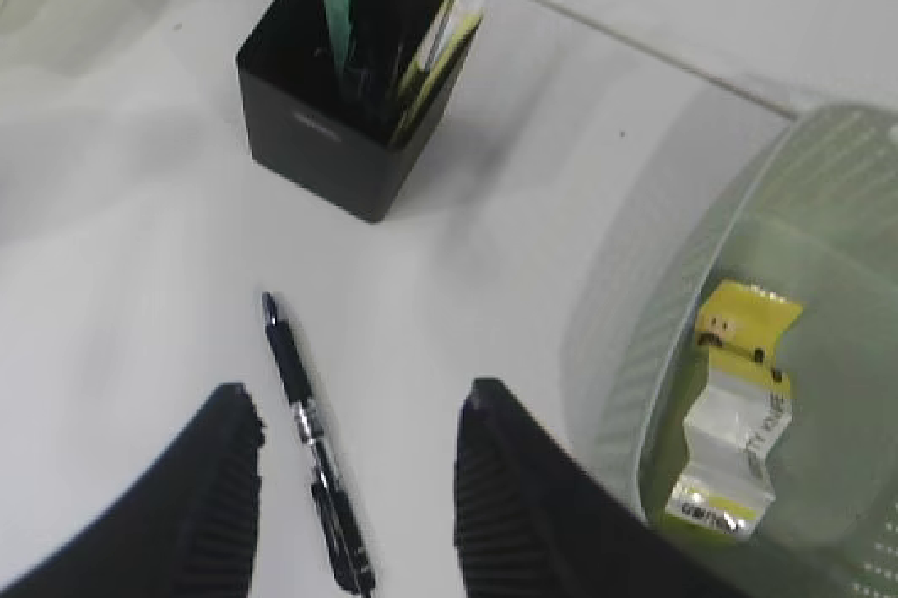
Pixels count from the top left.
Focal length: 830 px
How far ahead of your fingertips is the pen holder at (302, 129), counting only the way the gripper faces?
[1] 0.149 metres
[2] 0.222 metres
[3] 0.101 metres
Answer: [2] 0.222 metres
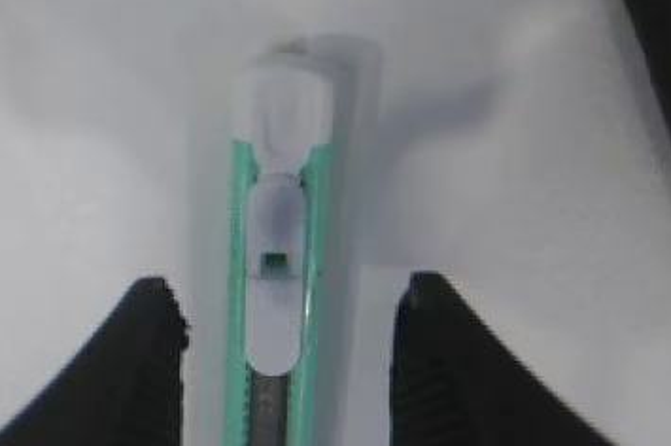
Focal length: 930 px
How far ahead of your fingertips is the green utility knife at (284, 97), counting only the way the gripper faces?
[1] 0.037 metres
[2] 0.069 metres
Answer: [1] 0.037 metres
